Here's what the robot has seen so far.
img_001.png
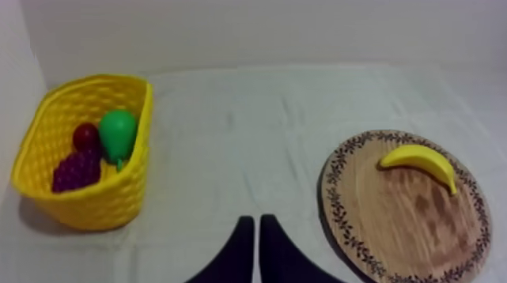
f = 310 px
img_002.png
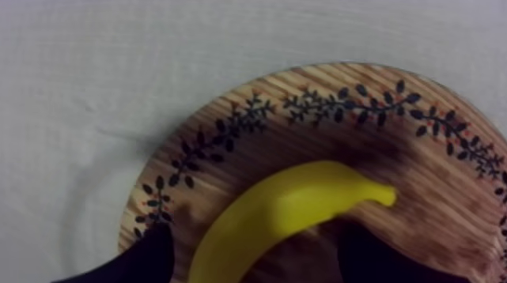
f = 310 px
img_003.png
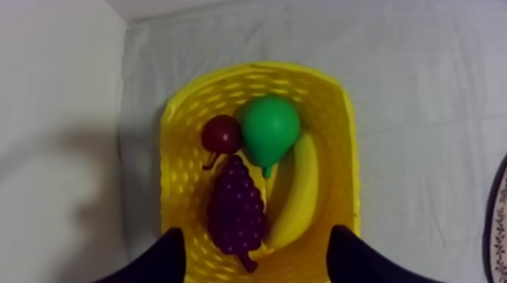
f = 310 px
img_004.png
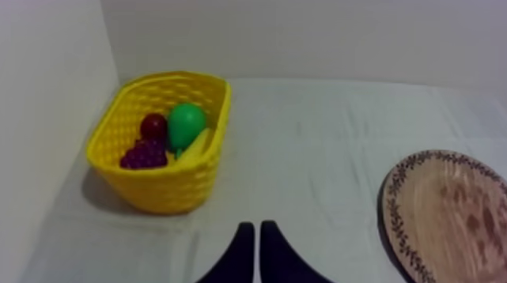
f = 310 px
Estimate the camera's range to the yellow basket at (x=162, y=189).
The camera is 37.8 cm from the yellow basket at (x=162, y=189).
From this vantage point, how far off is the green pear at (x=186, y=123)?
Approximately 48.6 cm.
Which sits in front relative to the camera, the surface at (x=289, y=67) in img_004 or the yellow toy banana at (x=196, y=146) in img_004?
The yellow toy banana at (x=196, y=146) in img_004, it seems.
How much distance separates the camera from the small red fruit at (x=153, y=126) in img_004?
It's 50.3 cm away.
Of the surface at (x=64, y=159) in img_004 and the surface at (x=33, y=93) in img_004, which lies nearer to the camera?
The surface at (x=33, y=93) in img_004 is closest.
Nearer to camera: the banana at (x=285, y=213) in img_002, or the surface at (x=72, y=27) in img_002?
It's the banana at (x=285, y=213) in img_002.
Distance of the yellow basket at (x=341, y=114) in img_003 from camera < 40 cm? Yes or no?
Yes
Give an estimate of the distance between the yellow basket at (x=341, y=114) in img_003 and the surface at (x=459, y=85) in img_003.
roughly 23.4 cm
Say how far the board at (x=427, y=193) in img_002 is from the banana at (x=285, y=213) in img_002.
They're about 9.1 cm apart.
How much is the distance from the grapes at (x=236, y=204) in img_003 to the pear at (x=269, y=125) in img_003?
I'd say 9.4 cm.
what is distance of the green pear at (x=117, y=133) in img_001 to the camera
I'd estimate 43.3 cm.
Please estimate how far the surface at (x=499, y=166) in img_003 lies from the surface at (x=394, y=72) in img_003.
21.8 cm or so.
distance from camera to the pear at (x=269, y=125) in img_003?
The depth is 32.8 cm.
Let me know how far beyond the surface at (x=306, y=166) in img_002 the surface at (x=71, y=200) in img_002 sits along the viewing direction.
4.9 cm farther.
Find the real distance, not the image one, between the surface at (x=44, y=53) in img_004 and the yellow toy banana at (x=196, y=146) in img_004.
Just about 31.6 cm.
